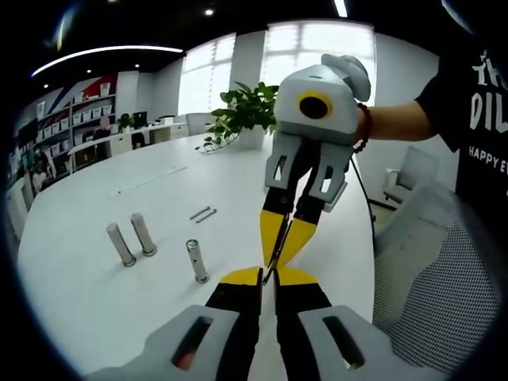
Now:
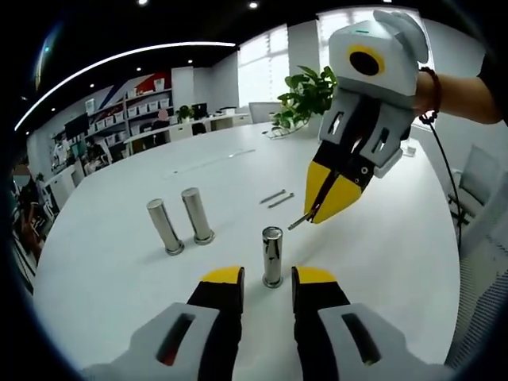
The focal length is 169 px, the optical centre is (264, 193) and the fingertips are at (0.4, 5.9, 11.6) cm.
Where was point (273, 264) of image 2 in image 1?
[198, 265]
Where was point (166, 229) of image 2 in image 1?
[122, 247]
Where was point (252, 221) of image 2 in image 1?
[184, 235]
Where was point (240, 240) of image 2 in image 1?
[176, 250]
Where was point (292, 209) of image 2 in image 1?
[215, 225]
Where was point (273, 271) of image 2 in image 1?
[200, 270]
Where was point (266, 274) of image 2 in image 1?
[195, 273]
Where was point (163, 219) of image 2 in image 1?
[119, 239]
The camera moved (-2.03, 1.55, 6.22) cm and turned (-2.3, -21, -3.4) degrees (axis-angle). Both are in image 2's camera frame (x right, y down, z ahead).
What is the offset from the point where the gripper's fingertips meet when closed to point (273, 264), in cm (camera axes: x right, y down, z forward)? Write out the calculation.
Match in image 1: (198, 265)
Lens distortion: too large to triangulate
Depth by eye ≈ 11.9 cm
Right of the camera ≈ 0.7 cm
Down from the camera ≈ 5.4 cm
From the fingertips = (right, down, depth) − fingertips = (0.7, 5.4, 11.9) − (0.4, 5.9, 11.6) = (0.3, -0.5, 0.3) cm
Would the fingertips close on that exact spot? yes
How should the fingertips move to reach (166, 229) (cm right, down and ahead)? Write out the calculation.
Match in image 1: (122, 247)
Lens distortion: too large to triangulate
Depth by eye ≈ 15.3 cm
Right of the camera ≈ -10.3 cm
Down from the camera ≈ 3.9 cm
From the fingertips = (right, down, depth) − fingertips = (-10.3, 3.9, 15.3) − (0.4, 5.9, 11.6) = (-10.7, -2.0, 3.7) cm
Would the fingertips close on that exact spot? no
